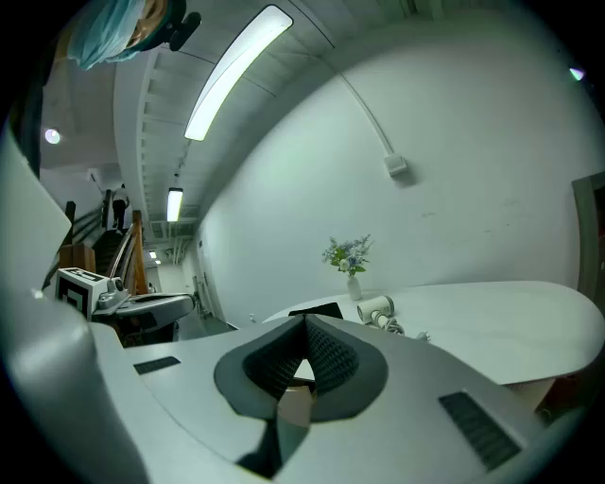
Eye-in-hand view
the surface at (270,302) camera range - 53.0 inches
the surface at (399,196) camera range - 24.0 inches
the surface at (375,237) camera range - 27.7 inches
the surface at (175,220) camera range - 92.4 inches
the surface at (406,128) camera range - 20.8 inches
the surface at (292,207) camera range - 41.8 inches
